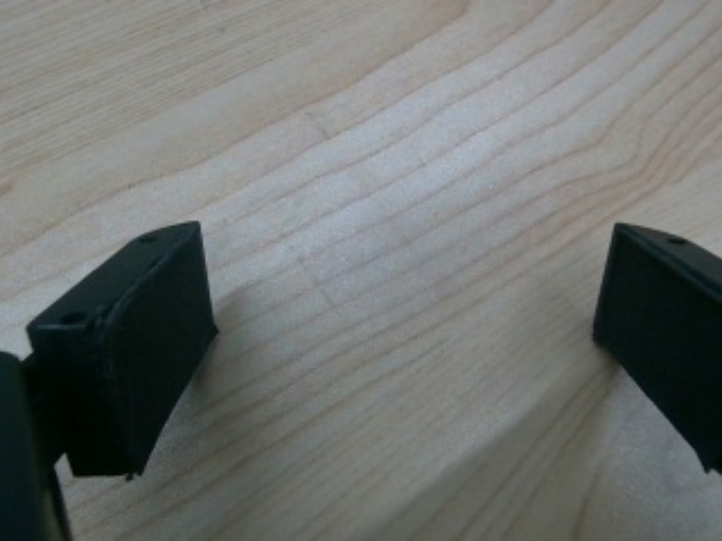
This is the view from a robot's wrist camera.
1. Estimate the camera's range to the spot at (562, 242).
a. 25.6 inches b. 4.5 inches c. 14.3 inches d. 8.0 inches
b
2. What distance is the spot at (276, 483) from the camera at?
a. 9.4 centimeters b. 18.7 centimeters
a
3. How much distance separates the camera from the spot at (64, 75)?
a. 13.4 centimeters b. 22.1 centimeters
a
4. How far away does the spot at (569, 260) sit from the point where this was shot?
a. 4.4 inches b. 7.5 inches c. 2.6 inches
a
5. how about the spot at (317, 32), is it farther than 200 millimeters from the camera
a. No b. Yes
a
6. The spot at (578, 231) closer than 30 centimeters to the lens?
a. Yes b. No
a
